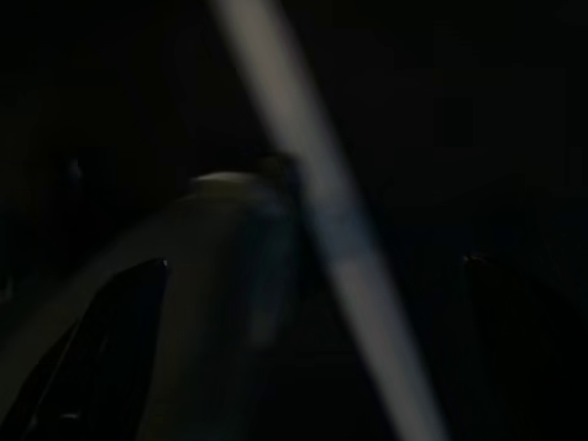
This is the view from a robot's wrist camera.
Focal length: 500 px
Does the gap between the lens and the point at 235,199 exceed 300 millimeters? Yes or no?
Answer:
No.
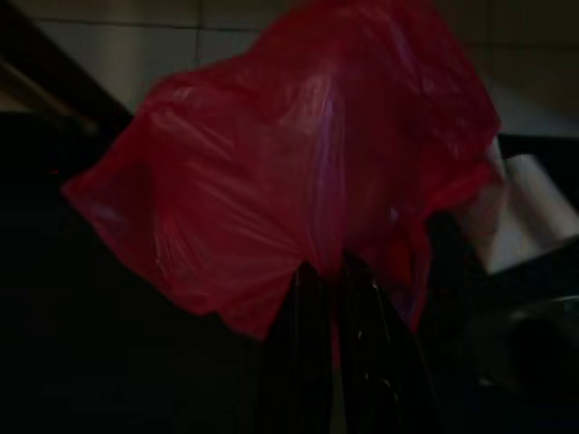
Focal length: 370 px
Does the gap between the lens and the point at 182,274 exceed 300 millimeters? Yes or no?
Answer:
No.
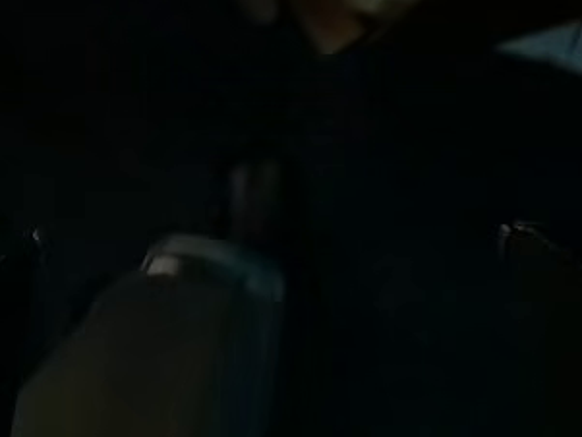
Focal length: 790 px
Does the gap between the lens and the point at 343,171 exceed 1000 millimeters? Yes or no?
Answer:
No.
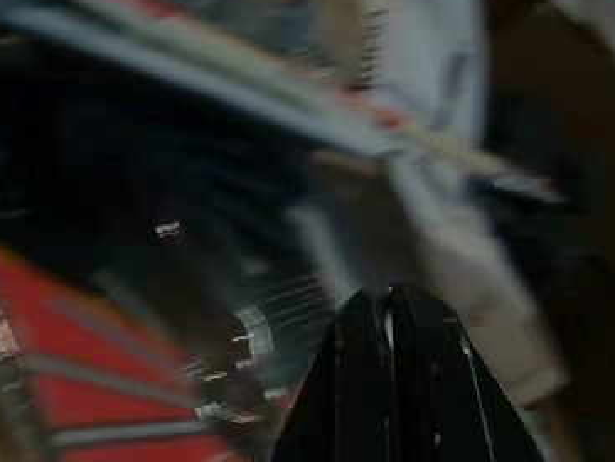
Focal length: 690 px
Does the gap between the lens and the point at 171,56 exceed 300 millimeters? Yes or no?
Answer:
No.
